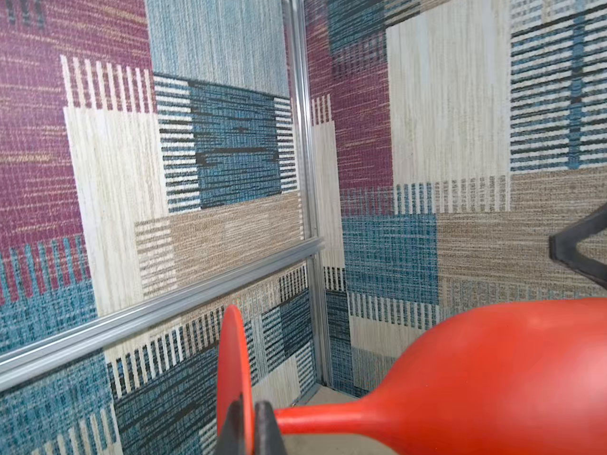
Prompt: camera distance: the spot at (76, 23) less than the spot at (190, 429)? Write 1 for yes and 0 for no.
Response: 1

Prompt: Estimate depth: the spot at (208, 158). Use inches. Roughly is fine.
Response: Somewhere near 23 inches.

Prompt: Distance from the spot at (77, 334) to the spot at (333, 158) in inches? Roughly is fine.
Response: They're about 26 inches apart.

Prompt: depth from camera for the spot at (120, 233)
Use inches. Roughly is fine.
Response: It's roughly 18 inches from the lens.

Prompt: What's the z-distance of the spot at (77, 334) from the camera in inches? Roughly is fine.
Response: The spot at (77, 334) sits about 14 inches away.

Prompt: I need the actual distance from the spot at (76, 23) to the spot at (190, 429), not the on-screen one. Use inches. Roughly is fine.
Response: They're about 25 inches apart.

